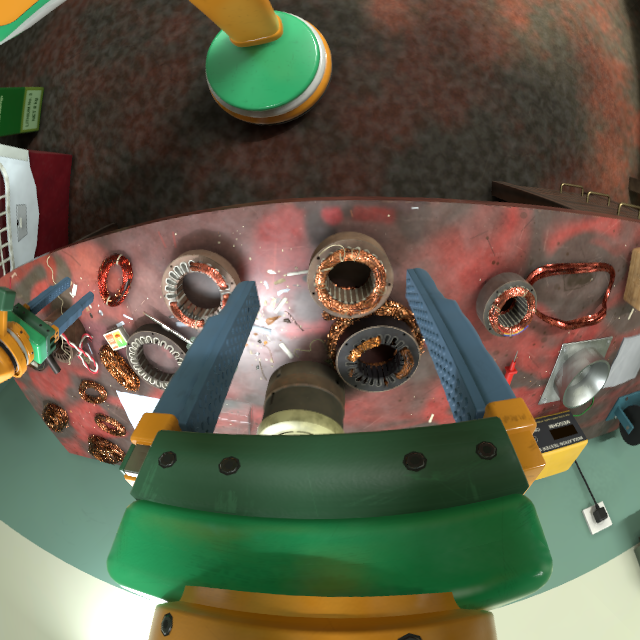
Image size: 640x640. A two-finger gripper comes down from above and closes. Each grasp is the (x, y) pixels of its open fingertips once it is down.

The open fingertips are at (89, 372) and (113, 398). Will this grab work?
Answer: No

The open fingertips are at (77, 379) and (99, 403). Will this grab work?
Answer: Yes

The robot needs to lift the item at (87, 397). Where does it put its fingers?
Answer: [[82, 376], [102, 403]]

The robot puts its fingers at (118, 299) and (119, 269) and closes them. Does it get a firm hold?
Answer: No

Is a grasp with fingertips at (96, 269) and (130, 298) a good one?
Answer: Yes

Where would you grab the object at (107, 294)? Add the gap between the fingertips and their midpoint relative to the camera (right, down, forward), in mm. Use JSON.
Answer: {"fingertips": [[97, 263], [132, 295]], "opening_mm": 90, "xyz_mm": [-359, -71, 461]}

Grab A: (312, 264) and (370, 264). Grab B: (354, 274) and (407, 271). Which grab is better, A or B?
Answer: B

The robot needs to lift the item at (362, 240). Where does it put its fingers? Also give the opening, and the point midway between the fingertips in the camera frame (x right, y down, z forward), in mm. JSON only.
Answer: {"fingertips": [[363, 274], [399, 270]], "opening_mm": 49, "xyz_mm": [82, -63, 406]}

